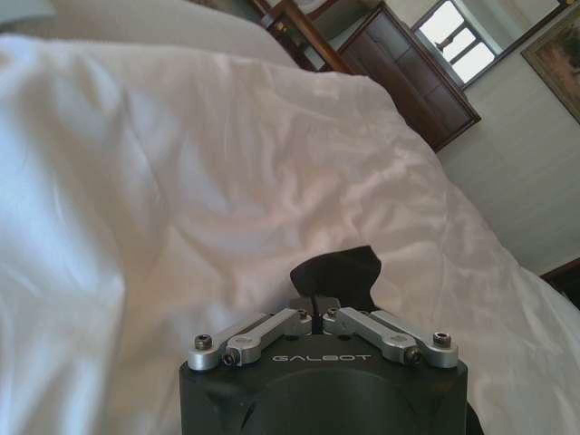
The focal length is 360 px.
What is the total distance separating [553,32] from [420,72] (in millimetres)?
1024

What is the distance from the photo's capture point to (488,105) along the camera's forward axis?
9.615ft

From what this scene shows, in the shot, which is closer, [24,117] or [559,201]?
[24,117]

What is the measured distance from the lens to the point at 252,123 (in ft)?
1.30

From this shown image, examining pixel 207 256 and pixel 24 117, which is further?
pixel 207 256

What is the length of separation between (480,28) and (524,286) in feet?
8.19

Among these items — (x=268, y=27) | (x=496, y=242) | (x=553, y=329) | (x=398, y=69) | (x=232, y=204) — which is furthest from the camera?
(x=398, y=69)

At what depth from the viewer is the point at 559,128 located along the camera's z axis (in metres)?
2.81

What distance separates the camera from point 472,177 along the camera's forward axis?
315.0 cm

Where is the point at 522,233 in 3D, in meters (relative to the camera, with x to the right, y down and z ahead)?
(2.037, 0.099, 3.150)

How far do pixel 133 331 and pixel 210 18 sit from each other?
3.647ft

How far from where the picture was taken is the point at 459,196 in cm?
127.0

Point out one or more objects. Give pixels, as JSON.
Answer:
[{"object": "black fabric", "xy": [343, 270]}]

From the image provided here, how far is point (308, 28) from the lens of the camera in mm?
1479

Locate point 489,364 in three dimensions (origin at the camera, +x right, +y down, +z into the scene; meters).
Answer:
(0.295, 0.213, 0.531)

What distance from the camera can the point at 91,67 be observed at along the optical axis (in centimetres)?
23.7

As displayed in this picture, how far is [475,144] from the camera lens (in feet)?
10.04

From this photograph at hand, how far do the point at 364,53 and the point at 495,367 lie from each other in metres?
2.68
